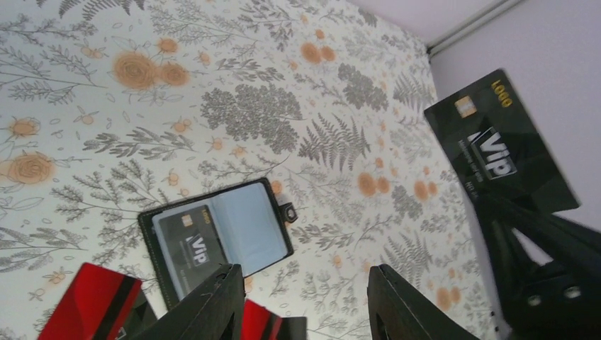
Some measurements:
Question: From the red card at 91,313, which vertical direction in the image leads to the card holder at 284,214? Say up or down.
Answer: Up.

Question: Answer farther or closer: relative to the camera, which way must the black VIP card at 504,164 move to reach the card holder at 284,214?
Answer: Farther.

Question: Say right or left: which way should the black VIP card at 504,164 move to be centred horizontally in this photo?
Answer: Left.

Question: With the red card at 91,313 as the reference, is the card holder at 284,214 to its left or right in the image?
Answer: Right.

